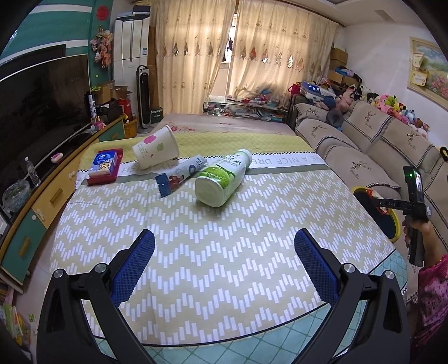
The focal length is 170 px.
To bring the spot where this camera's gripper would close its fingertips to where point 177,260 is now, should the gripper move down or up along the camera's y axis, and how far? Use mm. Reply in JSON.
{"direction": "down", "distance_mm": 61}

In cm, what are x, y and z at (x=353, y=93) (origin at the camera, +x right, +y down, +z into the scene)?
(180.8, -126.2, 160.4)

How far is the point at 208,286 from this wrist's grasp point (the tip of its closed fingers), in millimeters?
96

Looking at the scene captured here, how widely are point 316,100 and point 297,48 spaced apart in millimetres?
1011

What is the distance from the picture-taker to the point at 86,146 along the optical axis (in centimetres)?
117.7

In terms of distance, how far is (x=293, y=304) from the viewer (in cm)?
15.8

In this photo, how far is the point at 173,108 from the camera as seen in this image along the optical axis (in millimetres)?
2579

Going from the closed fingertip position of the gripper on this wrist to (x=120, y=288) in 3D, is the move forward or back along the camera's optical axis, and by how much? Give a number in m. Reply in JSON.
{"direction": "back", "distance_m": 0.072}

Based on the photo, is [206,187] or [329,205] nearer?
[206,187]

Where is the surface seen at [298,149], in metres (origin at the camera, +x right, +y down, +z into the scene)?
(0.212, -0.097, 0.442)

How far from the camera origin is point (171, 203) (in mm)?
272

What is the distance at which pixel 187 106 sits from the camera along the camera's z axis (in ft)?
8.369

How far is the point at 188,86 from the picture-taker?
2366 mm

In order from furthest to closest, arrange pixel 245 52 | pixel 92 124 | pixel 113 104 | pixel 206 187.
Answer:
pixel 245 52 > pixel 113 104 > pixel 92 124 > pixel 206 187

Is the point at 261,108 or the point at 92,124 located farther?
the point at 261,108

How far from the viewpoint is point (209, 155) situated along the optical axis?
0.390 m

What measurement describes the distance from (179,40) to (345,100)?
8.504 feet

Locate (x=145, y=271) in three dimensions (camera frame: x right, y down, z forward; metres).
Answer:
(-0.095, 0.106, 0.177)

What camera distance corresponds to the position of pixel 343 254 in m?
0.211

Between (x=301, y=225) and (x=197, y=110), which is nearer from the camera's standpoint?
(x=301, y=225)

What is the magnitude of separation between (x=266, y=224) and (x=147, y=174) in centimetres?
24.2

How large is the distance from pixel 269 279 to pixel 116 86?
2.507m

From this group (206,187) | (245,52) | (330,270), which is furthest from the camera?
(245,52)

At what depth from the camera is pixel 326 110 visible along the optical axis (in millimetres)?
1812

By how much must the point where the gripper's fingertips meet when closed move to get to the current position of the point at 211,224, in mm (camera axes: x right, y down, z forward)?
(-15, 23, 117)

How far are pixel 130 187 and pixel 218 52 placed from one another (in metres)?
2.666

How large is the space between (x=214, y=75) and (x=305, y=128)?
160.5cm
